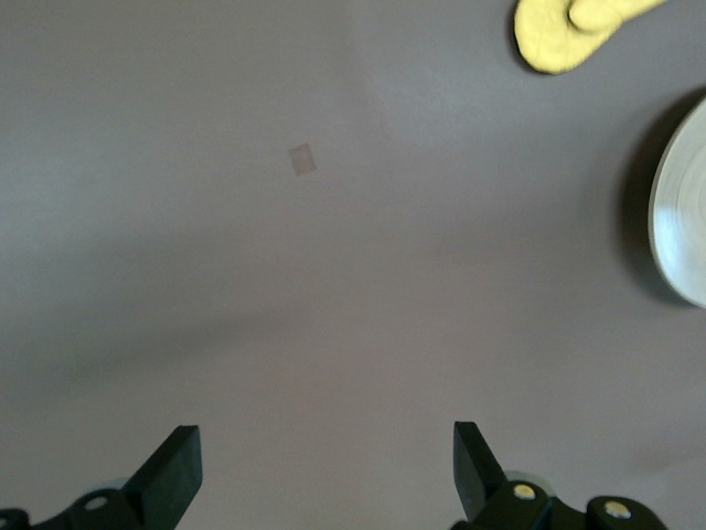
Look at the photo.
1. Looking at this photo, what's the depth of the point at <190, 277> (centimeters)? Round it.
48 cm.
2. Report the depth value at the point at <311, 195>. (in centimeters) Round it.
48 cm.
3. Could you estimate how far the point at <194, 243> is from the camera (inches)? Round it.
19 in.
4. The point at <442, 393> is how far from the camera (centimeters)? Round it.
56 cm.
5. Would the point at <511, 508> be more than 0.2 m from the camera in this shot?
No.
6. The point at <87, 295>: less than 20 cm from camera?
No.
